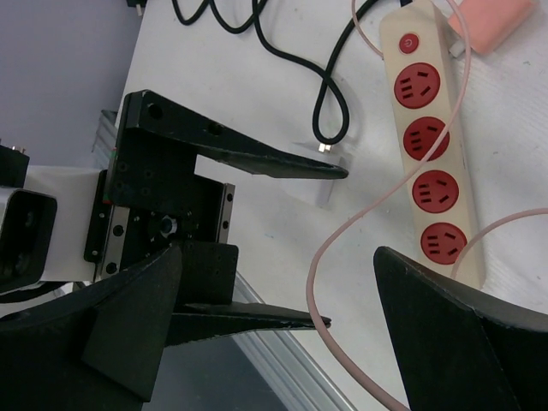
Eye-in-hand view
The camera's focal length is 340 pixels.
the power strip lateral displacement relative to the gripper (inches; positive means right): 4
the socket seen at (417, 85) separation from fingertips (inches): 8
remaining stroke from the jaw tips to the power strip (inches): 8
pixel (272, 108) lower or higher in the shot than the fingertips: higher
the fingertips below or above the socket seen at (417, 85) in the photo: below
